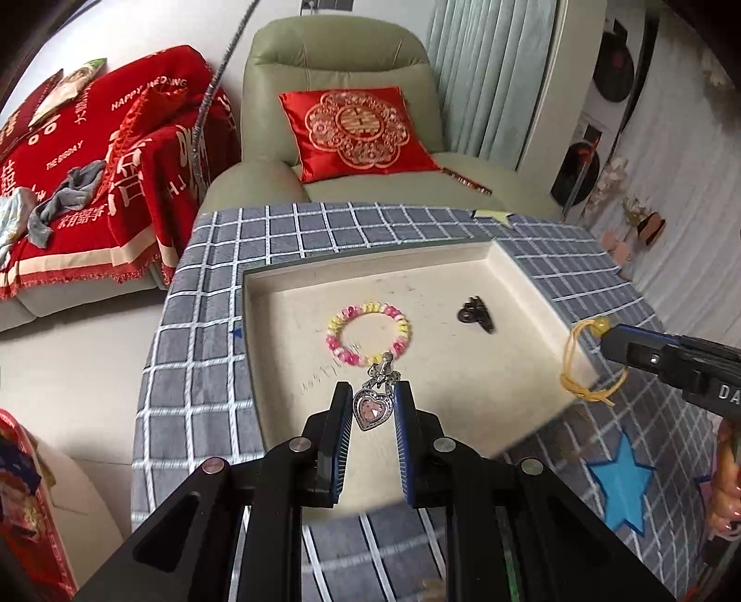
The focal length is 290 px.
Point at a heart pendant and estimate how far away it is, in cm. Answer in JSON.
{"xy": [371, 406], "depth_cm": 13.7}
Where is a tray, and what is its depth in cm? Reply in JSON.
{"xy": [490, 387], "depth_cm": 22.6}
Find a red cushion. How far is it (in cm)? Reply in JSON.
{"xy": [348, 132], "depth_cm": 67.9}
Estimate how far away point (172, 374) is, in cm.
19.6
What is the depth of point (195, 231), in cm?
31.9
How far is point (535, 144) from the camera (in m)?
0.838
